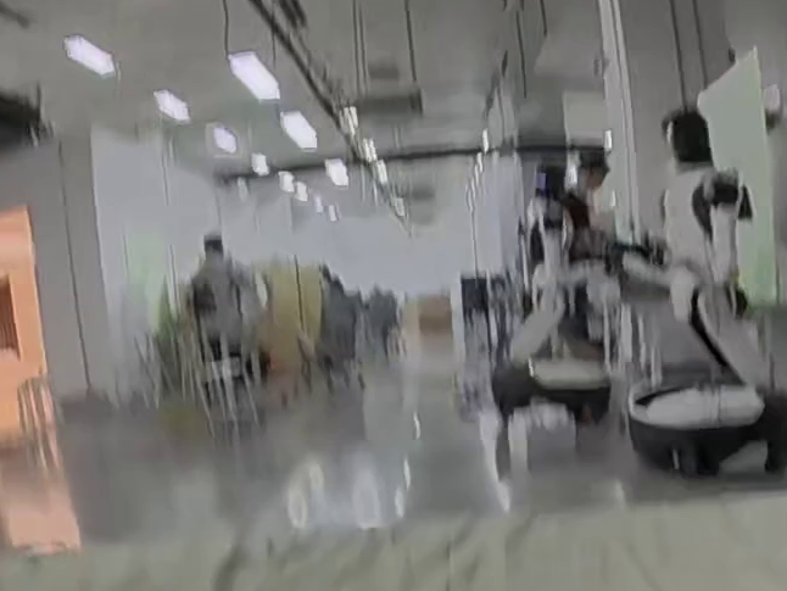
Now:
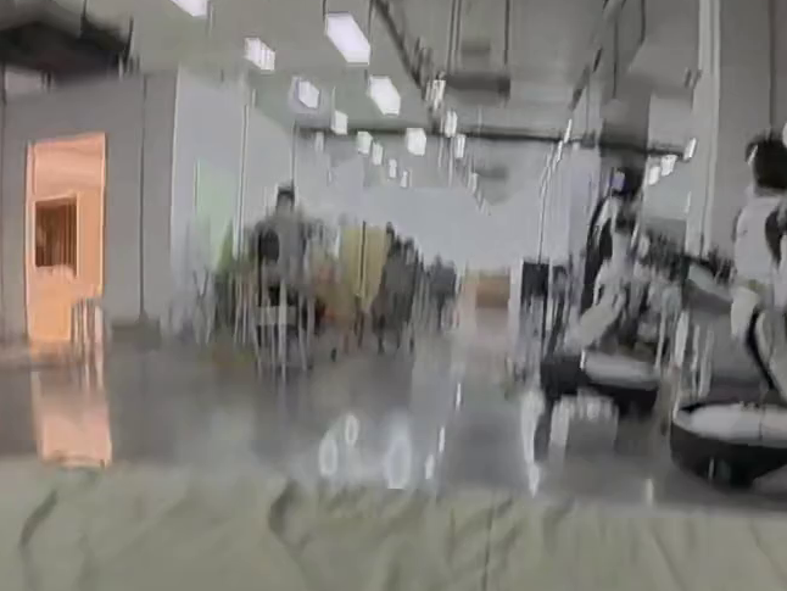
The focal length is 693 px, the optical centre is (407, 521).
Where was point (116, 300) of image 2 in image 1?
[61, 376]
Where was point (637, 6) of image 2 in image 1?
[537, 2]
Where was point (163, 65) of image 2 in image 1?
[76, 129]
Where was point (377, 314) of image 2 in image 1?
[321, 355]
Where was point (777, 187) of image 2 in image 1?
[699, 160]
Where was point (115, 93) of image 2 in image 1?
[31, 163]
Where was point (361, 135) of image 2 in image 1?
[282, 174]
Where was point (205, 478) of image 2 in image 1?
[151, 551]
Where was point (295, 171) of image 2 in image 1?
[221, 219]
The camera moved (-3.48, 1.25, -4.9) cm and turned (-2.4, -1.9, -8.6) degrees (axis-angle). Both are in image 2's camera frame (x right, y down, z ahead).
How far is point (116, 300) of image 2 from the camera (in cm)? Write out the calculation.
In image 1: (61, 376)
Lens distortion: too large to triangulate
Depth by eye ≈ 660.3 cm
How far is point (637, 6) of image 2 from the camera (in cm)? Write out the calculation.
In image 1: (537, 2)
Lens distortion: too large to triangulate
Depth by eye ≈ 563.5 cm
